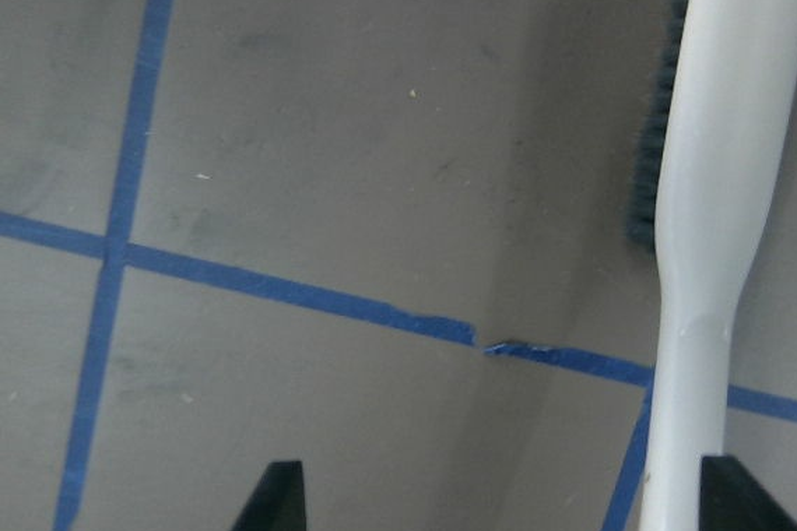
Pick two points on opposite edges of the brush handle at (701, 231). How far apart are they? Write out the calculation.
Physical size ≈ 3.4 cm
Edges: (655, 223), (759, 242)
Size in pixels = √((759 − 655)² + (242 − 223)²) = 106 px
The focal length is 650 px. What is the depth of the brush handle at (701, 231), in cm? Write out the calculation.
Distance from the camera = focal length × physical size ÷ size in pixels = 650 × 3.4 ÷ 106 = 20.8 cm
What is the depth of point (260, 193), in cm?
26.6
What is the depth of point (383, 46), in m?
0.258
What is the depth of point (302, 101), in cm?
26.1
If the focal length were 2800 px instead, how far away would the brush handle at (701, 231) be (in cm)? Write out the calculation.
Distance from the camera = focal length × physical size ÷ size in pixels = 2800 × 3.4 ÷ 106 = 89.8 cm
